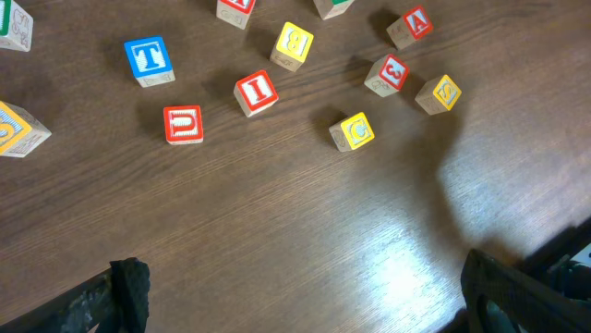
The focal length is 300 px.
Prompt: need distance the block seen at (146, 51) to the cube seen at (389, 72)
(a) 23.4 cm
(b) 48.4 cm
(c) 11.3 cm
(d) 5.5 cm
Response: (a) 23.4 cm

Prompt: Looking at the cube seen at (389, 72), how wide is it?
(a) 3.8 cm
(b) 7.6 cm
Response: (a) 3.8 cm

Prompt: Please tell me whether the block seen at (146, 51) or the cube seen at (389, 72) is farther from the camera.
(a) the cube
(b) the block
Response: (a) the cube

